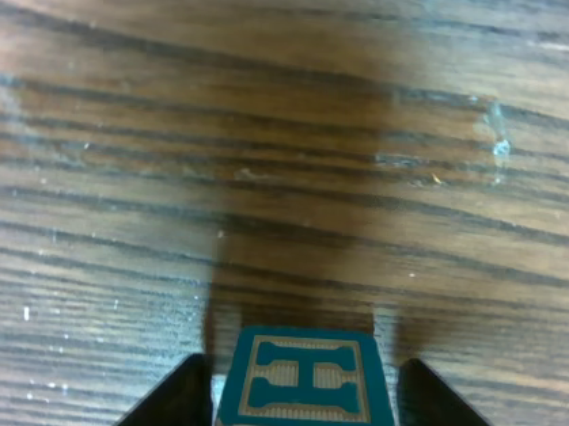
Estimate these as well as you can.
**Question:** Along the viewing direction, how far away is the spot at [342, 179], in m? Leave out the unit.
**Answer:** 0.087

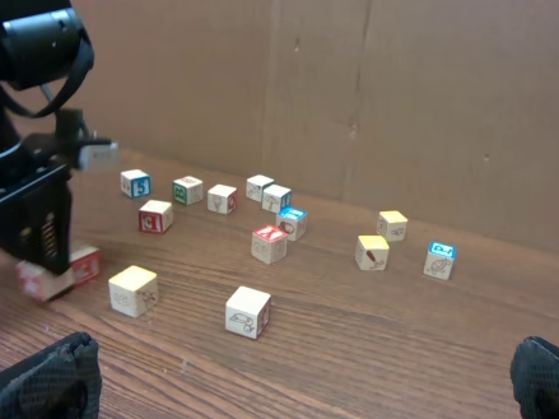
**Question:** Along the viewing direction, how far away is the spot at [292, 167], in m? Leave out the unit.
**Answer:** 0.672

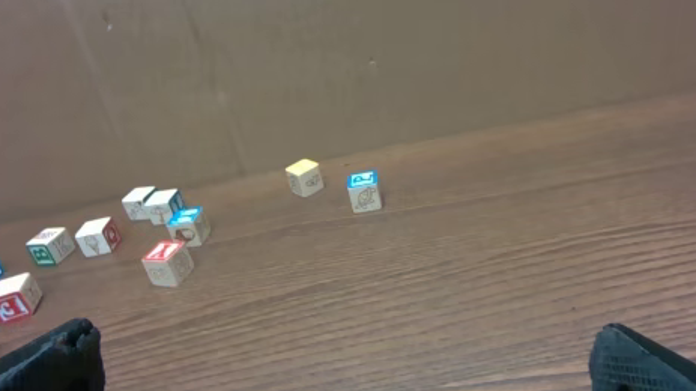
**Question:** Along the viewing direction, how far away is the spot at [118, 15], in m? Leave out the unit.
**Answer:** 0.555

